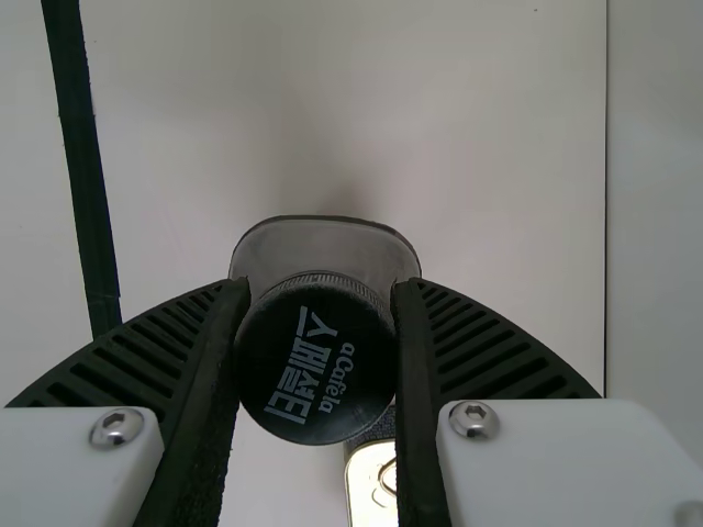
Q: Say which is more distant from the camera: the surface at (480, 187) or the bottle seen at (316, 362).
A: surface at (480, 187)
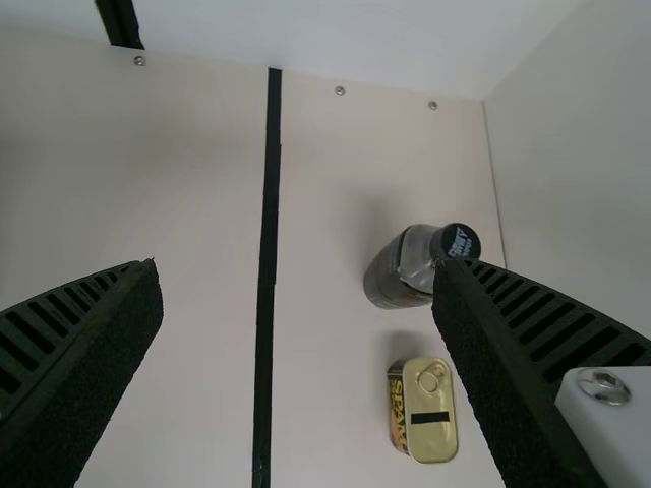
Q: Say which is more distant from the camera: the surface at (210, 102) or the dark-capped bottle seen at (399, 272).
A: surface at (210, 102)
